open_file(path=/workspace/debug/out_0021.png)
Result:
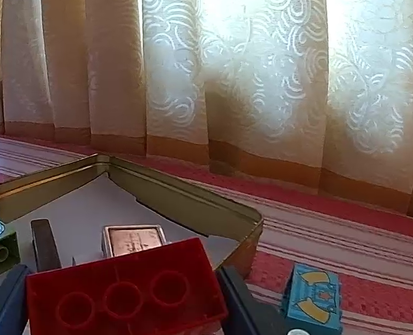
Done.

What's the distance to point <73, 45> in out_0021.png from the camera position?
approximately 43.4 cm
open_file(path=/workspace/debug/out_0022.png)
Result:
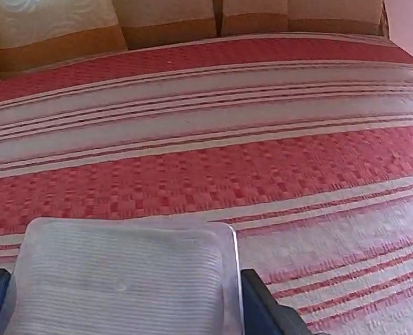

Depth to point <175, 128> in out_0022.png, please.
approximately 23.2 cm
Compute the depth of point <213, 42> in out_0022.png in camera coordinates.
approximately 35.7 cm
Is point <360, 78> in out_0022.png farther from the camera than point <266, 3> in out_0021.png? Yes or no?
no
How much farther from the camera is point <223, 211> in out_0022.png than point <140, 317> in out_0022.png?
approximately 8.4 cm
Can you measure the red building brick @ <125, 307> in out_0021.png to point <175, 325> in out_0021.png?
approximately 1.8 cm
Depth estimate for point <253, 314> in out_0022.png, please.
approximately 9.5 cm
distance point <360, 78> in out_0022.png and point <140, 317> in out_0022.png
approximately 30.4 cm
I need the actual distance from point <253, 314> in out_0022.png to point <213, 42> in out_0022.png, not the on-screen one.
approximately 32.2 cm
